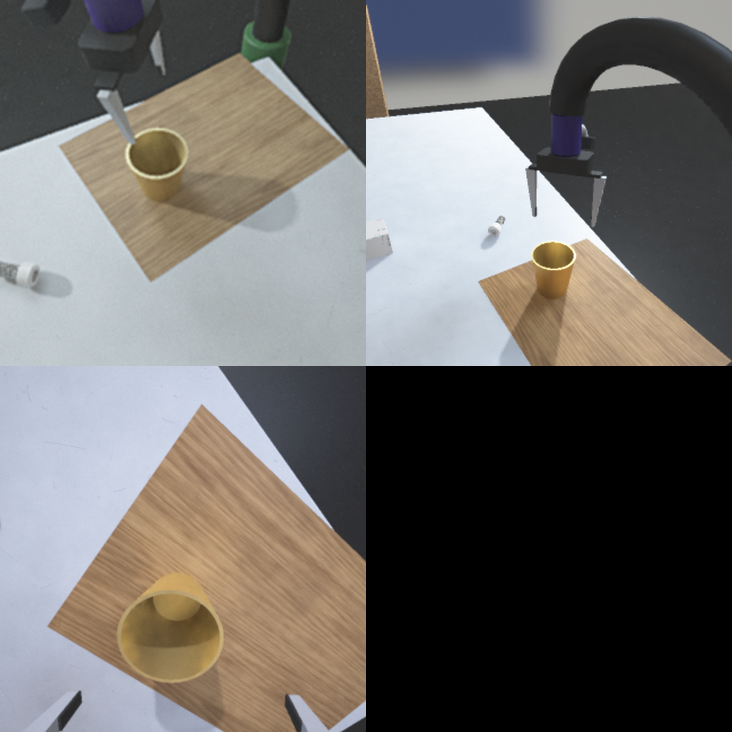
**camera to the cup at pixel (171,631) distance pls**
26.1 cm

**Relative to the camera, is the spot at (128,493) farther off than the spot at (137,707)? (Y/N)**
N

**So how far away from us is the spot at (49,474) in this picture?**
25.8 cm

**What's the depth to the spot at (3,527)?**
27.1 cm

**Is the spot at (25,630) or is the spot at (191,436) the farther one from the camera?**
the spot at (25,630)

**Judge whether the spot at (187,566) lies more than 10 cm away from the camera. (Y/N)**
Y

